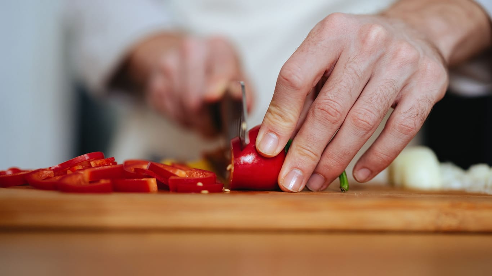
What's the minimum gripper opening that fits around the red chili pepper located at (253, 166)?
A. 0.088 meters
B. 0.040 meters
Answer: B
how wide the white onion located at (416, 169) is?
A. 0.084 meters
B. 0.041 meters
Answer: B
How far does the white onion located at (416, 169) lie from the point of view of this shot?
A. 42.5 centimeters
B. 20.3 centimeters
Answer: A
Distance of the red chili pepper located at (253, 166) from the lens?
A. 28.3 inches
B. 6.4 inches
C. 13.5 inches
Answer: C
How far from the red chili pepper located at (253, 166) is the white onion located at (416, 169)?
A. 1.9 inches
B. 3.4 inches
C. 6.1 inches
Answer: C
